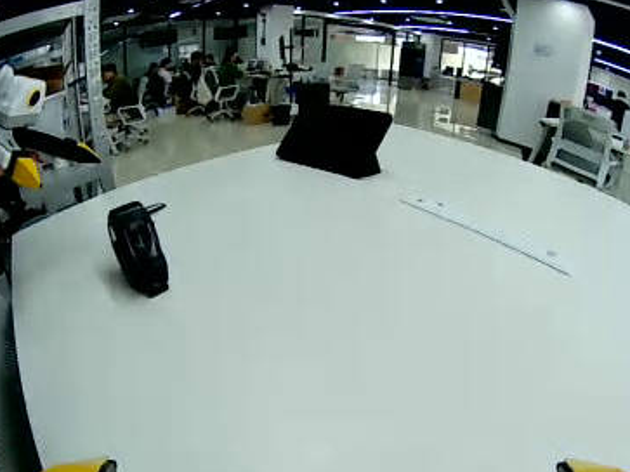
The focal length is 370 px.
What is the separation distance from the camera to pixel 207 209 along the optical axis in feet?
1.860

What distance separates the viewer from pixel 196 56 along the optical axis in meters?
5.430

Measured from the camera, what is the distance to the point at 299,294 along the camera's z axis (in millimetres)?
374

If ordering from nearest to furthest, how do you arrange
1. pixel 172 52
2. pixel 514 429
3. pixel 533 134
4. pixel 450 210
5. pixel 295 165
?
pixel 514 429 → pixel 450 210 → pixel 295 165 → pixel 533 134 → pixel 172 52

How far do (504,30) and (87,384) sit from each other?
20.754ft

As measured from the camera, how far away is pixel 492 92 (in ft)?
16.247

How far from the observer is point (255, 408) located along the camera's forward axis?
24.6cm

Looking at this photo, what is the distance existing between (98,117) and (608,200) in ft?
4.916

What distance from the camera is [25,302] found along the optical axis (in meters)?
0.349

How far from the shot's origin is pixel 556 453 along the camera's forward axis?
0.643ft

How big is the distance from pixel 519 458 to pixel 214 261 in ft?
1.230

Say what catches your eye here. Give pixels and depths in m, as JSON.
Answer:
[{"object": "tape measure", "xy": [139, 245], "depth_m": 0.354}]

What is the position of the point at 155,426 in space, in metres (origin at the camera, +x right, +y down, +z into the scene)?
(-0.119, 0.134, 0.225)

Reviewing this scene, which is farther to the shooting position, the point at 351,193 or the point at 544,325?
the point at 351,193

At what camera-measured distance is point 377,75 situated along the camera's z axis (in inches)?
228.00

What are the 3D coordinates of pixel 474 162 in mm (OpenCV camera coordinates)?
(410, -204, 887)

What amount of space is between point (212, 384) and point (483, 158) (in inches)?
36.71

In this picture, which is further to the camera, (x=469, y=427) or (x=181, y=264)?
(x=181, y=264)
